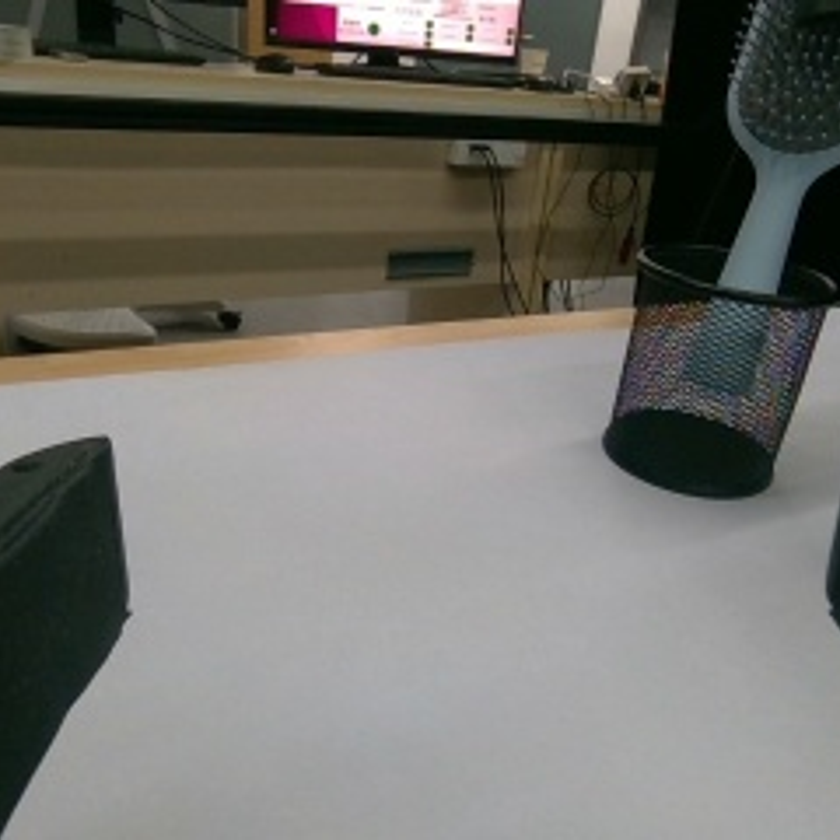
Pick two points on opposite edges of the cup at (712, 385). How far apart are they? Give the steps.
True size ≈ 9.3 cm
Edge pixels: (688, 491), (734, 293)
Size in pixels = sqrt((734 - 688)^2 + (491 - 293)^2) = 203 px
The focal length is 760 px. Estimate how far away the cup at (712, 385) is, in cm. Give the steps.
Distance = focal length * true size / size in pixels = 760 * 9.3 / 203 = 34.8 cm
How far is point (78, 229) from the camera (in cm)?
133.8
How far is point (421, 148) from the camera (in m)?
1.527
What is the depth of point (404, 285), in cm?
166.5
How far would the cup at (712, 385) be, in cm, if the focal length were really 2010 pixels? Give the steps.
Distance = focal length * true size / size in pixels = 2010 * 9.3 / 203 = 92.1 cm
